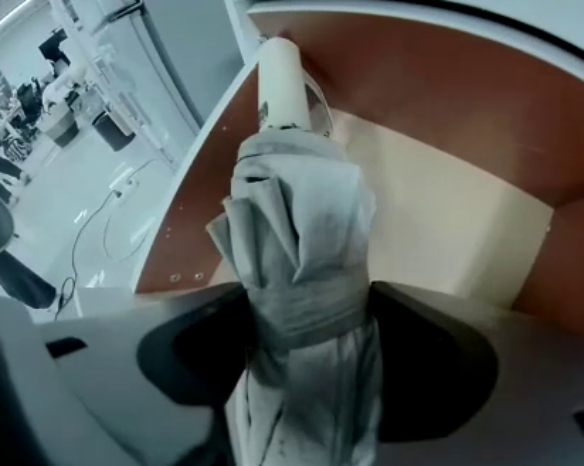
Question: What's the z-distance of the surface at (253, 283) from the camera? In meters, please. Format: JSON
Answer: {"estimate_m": 0.09}

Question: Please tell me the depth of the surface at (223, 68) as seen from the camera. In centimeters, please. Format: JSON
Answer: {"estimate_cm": 34}

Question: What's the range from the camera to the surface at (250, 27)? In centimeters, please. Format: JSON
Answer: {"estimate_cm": 14}

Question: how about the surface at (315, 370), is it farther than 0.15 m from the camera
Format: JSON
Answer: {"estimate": false}

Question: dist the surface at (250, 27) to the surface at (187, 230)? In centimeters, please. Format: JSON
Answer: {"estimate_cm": 21}

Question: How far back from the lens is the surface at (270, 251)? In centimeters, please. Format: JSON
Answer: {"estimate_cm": 8}

